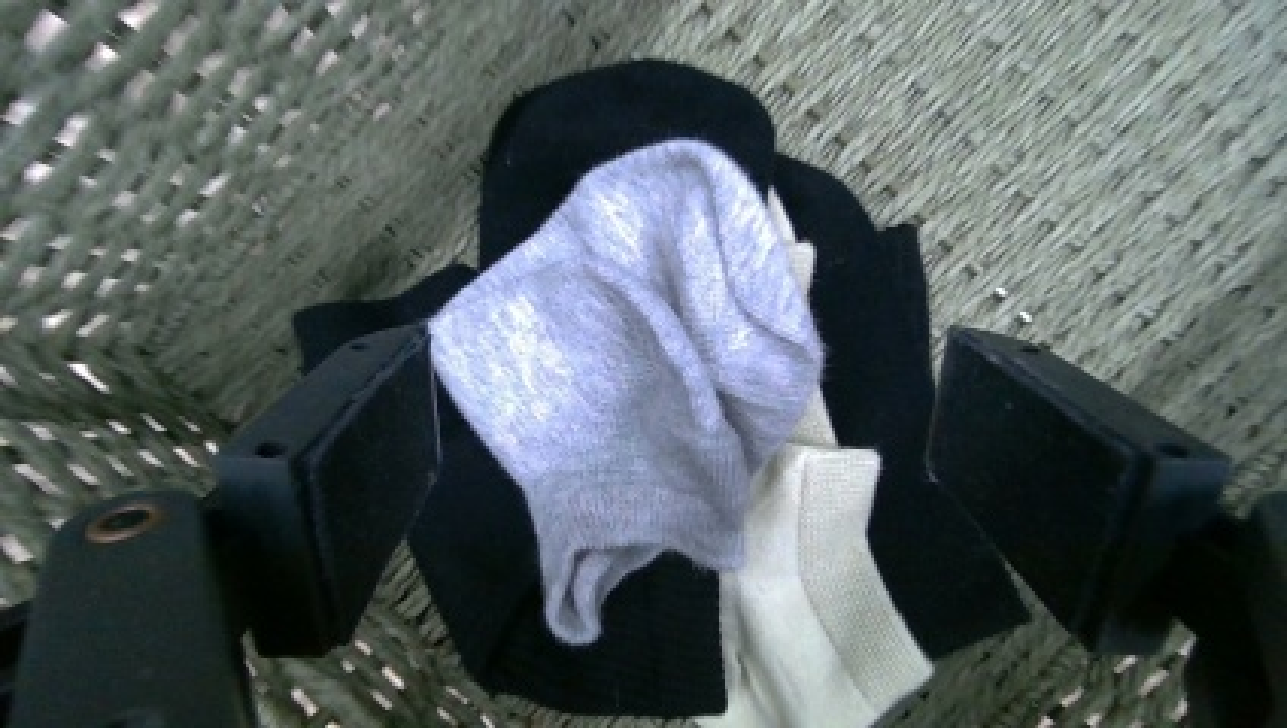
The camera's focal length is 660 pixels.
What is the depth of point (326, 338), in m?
0.154
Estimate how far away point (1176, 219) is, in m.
0.184
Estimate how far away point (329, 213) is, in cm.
19.1
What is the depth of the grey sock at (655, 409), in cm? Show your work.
Actual size ≈ 8.5 cm
Endpoints: (564, 205), (726, 568)
Size in pixels = √((726 - 564)² + (568 - 205)²) = 398 px
Depth = focal length · actual size / size in pixels = 660 · 8.5 / 398 = 14.1 cm
